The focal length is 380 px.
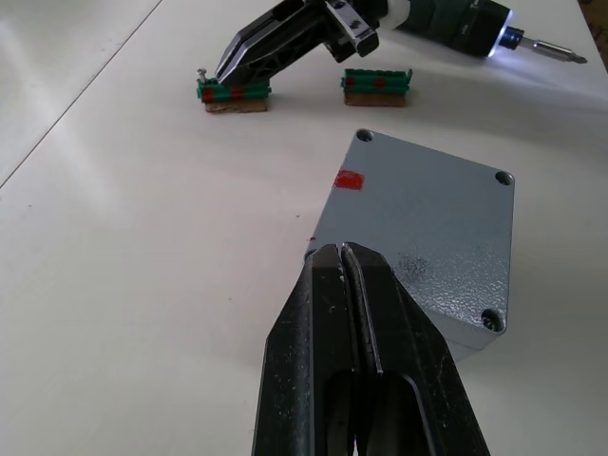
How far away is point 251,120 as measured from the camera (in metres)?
0.25

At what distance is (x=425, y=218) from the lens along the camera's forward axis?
0.15 meters

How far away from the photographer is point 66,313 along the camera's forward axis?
17.5 cm

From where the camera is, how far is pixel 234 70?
238mm

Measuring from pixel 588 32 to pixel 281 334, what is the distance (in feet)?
1.44

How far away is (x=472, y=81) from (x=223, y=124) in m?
0.20

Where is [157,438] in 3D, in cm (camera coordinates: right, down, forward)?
(-5.9, 8.4, 14.8)

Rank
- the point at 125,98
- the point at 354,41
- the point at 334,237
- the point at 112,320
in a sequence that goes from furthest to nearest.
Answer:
1. the point at 125,98
2. the point at 354,41
3. the point at 112,320
4. the point at 334,237

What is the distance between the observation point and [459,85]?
0.961ft

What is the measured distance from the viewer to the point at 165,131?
244 millimetres

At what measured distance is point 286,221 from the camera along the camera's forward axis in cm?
21.3

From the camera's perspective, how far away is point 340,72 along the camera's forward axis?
0.29 m

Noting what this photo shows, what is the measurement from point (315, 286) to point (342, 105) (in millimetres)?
223

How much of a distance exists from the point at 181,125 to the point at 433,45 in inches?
8.80

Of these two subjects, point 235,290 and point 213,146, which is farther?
point 213,146

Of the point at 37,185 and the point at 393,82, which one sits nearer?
the point at 37,185

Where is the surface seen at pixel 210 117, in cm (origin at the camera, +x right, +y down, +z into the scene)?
(-6.4, -7.4, 25.3)

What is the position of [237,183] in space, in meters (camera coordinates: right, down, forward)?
(-0.041, -0.026, 0.225)

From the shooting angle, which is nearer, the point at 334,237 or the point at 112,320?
the point at 334,237

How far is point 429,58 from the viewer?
0.31 metres

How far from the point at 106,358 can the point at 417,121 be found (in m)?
0.24

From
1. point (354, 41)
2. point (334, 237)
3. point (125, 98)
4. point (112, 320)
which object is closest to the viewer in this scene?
point (334, 237)

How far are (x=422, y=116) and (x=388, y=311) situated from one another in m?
0.23
